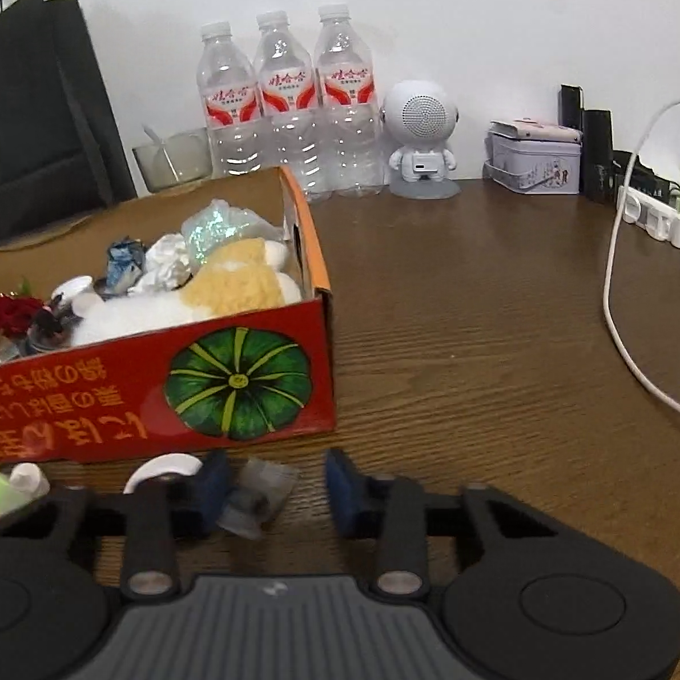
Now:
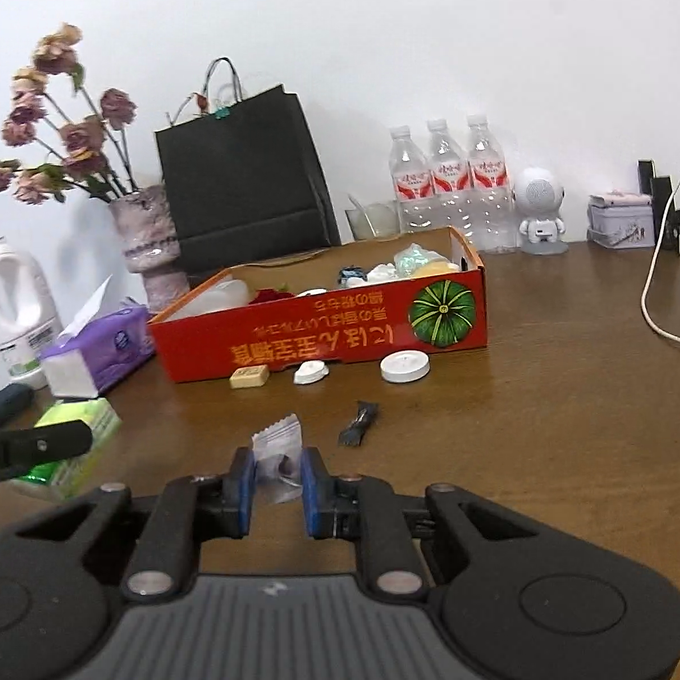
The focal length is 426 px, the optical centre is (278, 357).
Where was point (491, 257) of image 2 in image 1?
[346, 201]
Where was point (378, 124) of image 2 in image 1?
[186, 24]
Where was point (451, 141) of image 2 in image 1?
[291, 42]
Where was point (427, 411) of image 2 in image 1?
hidden
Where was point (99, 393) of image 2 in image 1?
out of view
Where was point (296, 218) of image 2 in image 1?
[61, 170]
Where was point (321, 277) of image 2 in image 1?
[82, 260]
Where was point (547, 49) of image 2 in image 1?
out of view
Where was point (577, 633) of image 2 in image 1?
on the gripper
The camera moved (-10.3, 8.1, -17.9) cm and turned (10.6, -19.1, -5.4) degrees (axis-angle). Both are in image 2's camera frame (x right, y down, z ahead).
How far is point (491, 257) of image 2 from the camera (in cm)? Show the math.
Same point in image 1: (346, 201)
Lens distortion: too large to triangulate
Depth by eye ≈ 58.9 cm
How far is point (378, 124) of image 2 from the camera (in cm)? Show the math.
Same point in image 1: (186, 24)
Lens distortion: too large to triangulate
Depth by eye ≈ 61.8 cm
